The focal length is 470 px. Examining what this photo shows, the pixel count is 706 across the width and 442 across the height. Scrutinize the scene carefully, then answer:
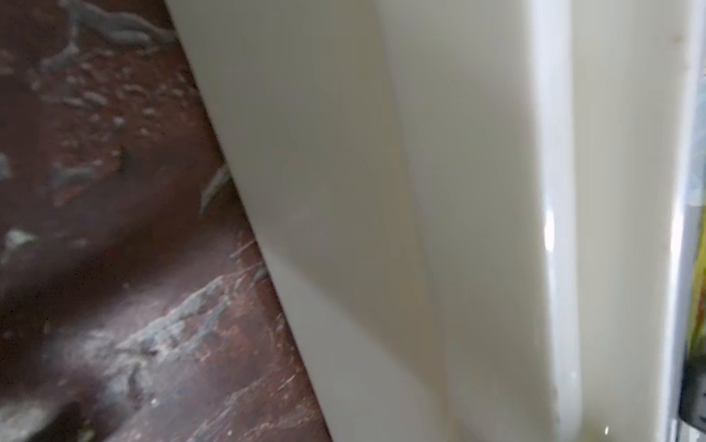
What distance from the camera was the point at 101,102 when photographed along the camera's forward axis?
9.8cm

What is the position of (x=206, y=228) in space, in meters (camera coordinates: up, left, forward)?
(-0.002, 0.035, 0.118)

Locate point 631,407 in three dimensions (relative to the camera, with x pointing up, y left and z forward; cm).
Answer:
(-3.4, -5.5, 8.9)

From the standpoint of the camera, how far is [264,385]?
139mm

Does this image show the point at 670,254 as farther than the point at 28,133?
No

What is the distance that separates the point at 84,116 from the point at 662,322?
0.11 meters

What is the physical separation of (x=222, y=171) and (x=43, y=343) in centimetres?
4.8

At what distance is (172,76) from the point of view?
106mm

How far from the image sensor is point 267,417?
142 millimetres

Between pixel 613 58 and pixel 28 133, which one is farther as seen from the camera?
pixel 28 133

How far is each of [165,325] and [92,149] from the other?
4.0cm

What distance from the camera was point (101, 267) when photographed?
10.3 centimetres

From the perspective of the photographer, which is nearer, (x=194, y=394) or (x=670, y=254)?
(x=670, y=254)

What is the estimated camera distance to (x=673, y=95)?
2.15 inches

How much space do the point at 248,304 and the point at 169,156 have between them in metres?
0.04

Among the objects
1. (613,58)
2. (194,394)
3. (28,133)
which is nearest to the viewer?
(613,58)

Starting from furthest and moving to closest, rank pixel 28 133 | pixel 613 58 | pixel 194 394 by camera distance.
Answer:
pixel 194 394 → pixel 28 133 → pixel 613 58

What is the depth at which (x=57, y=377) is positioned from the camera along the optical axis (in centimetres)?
10.1

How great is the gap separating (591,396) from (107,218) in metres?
0.10

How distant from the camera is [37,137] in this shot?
91 mm

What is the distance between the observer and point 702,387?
0.11 m

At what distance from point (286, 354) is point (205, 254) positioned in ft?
0.14

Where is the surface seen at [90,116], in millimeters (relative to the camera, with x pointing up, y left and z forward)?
(19, 50, 97)
